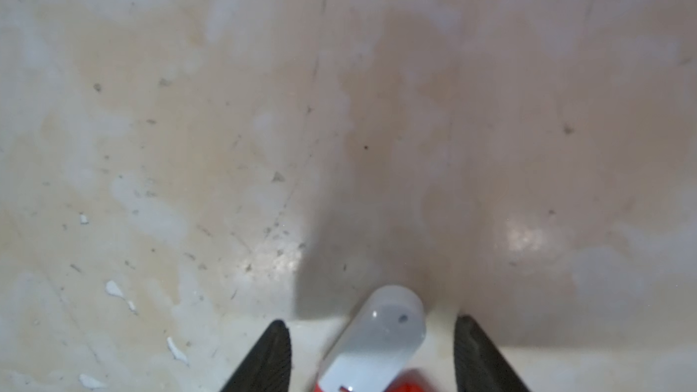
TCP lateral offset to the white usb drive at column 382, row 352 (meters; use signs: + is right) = +0.003
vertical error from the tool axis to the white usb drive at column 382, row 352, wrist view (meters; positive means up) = -0.008
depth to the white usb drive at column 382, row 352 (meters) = 0.101
